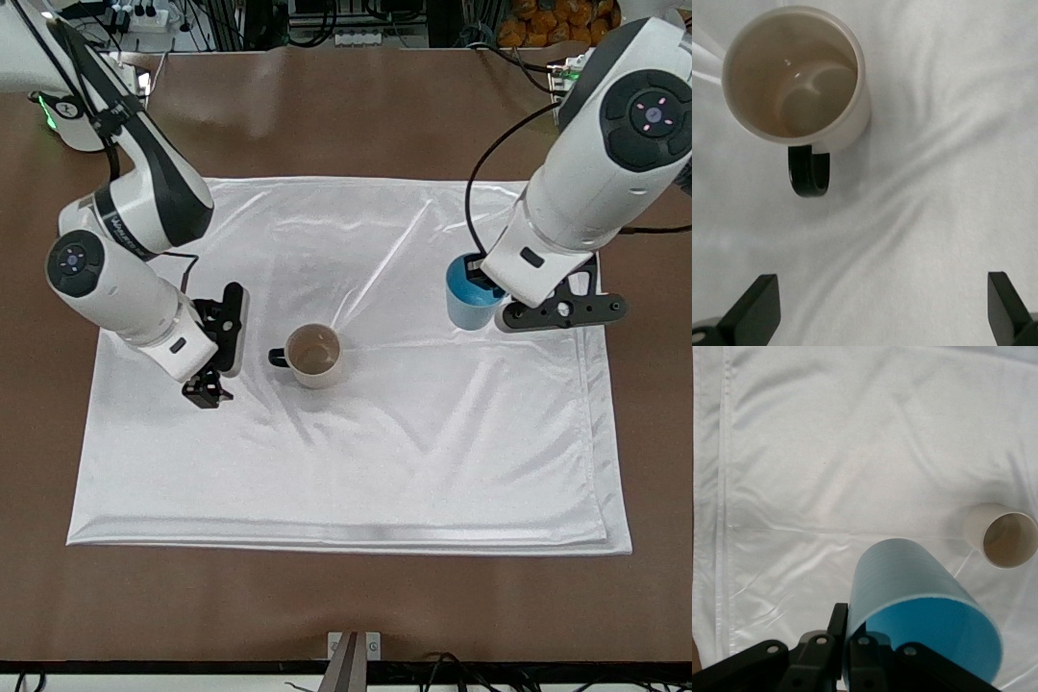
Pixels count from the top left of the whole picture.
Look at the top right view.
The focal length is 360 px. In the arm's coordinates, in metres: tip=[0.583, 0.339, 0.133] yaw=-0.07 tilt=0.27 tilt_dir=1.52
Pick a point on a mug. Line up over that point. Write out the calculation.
Mug: at (796, 79)
Where the gripper would land: (894, 246)
Gap right in the picture ≈ -0.083 m
Gap up in the picture ≈ 0.143 m
Picture right, in the arm's axes = (cos(yaw), sin(yaw)) = (cos(-0.07), sin(-0.07)) = (0.998, -0.070)
Picture up, in the arm's axes = (-sin(yaw), cos(yaw)) = (0.070, 0.998)
Move = gap right × picture right + gap up × picture up = -0.083 × (0.998, -0.070) + 0.143 × (0.070, 0.998) = (-0.073, 0.149) m
Target = tip + move = (0.583, 0.339) + (-0.073, 0.149) = (0.510, 0.488) m
Length of the move = √((-0.073)² + 0.149²) = 0.166 m
Lined up before moving (within 0.02 m)? 0.166 ≥ 0.02, so no
